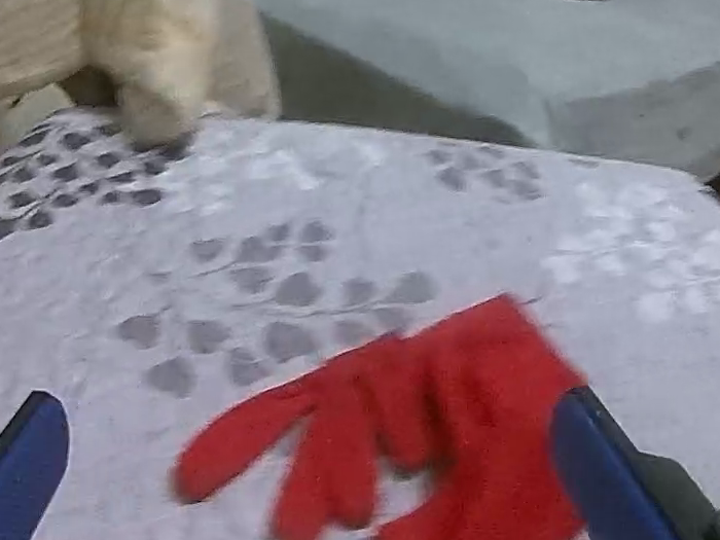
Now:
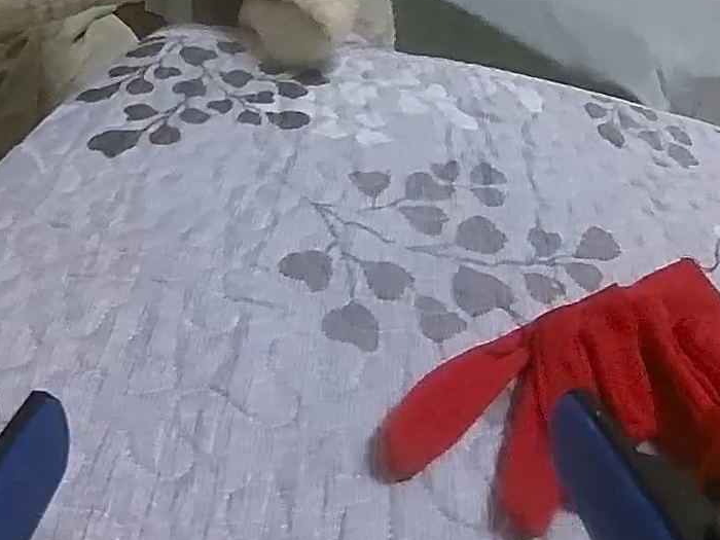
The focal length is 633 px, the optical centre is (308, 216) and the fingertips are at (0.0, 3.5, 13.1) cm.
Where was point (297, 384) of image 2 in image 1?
[120, 426]
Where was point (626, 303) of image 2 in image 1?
[406, 347]
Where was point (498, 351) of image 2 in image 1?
[286, 394]
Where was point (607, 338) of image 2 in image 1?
[383, 379]
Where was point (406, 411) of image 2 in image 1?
[196, 447]
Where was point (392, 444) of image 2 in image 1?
[182, 473]
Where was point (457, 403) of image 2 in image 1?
[242, 440]
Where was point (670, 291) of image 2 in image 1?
[463, 330]
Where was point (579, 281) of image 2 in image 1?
[388, 324]
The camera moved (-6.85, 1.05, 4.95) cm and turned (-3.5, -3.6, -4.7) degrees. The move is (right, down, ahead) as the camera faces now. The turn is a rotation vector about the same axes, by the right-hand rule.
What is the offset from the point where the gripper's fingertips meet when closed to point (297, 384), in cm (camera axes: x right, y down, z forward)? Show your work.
Same point in image 1: (120, 426)
Lens distortion: too large to triangulate
Depth by eye ≈ 21.9 cm
Right of the camera ≈ -0.4 cm
Down from the camera ≈ 6.0 cm
Offset = (right, down, depth) - fingertips = (-0.4, 6.0, 21.9) - (0.0, 3.5, 13.1) = (-0.4, 2.5, 8.8) cm
Between the fingers? no
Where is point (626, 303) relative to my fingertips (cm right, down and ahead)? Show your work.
Same point in image 1: (406, 347)
Lens distortion: too large to triangulate
Depth by eye ≈ 22.4 cm
Right of the camera ≈ 12.5 cm
Down from the camera ≈ 3.4 cm
Offset = (right, down, depth) - fingertips = (12.5, 3.4, 22.4) - (0.0, 3.5, 13.1) = (12.5, -0.1, 9.3) cm
Between the fingers? no
